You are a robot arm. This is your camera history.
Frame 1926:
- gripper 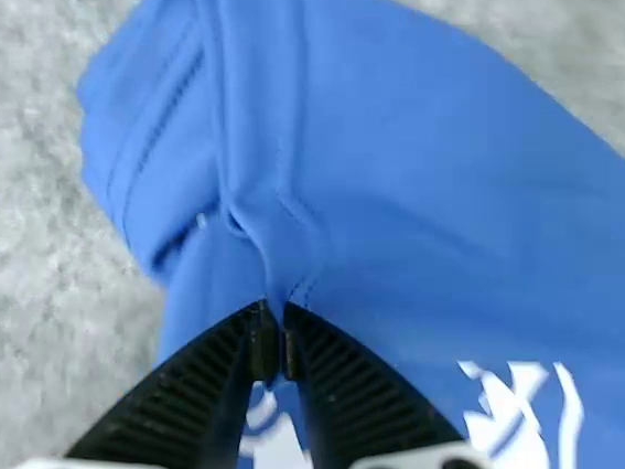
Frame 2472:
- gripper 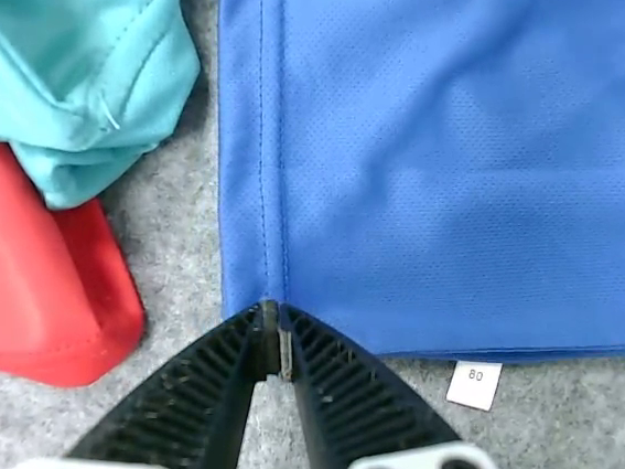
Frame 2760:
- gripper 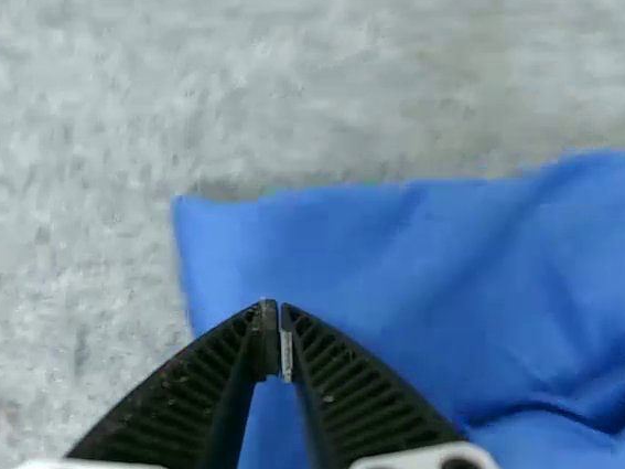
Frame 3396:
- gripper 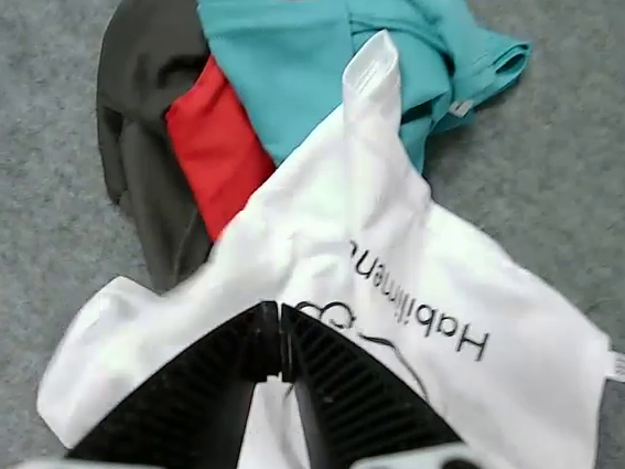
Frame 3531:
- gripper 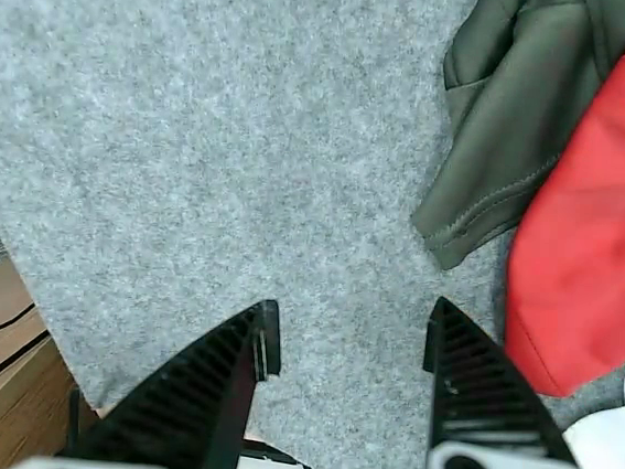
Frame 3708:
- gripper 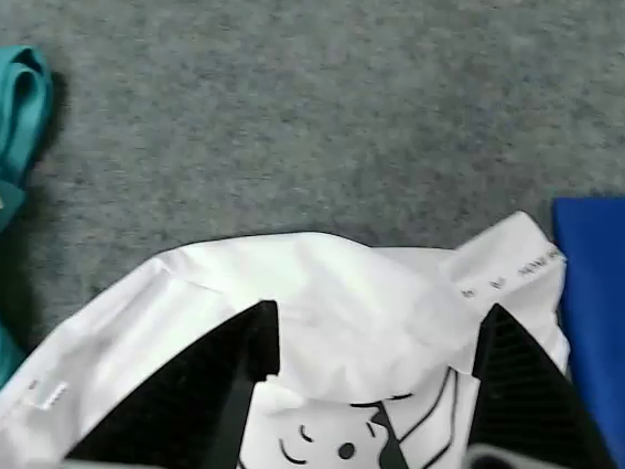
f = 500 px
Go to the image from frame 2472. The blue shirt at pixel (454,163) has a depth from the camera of 6 inches.
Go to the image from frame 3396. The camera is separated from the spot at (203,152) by 11 inches.
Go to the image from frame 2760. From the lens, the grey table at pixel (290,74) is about 7 inches away.
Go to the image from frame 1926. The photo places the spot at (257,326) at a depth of 5 inches.
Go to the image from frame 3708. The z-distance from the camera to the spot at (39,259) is 10 inches.
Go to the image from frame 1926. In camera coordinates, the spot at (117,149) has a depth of 5 inches.
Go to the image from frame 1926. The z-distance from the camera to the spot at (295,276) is 6 inches.
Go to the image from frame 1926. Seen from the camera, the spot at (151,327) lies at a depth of 7 inches.
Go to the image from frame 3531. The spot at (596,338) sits 8 inches from the camera.
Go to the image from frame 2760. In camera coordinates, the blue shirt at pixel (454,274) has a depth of 6 inches.
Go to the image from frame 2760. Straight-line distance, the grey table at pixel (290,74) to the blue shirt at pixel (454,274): 3 inches.
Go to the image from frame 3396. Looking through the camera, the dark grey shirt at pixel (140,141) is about 12 inches away.
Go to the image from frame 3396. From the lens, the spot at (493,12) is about 14 inches away.
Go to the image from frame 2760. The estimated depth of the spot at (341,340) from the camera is 4 inches.
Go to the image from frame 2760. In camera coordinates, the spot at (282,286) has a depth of 6 inches.
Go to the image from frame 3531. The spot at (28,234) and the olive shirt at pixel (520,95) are 8 inches apart.
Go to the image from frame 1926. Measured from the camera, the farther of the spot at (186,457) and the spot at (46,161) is the spot at (46,161).
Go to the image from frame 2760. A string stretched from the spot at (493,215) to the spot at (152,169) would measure 4 inches.
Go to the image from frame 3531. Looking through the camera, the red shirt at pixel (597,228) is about 8 inches away.
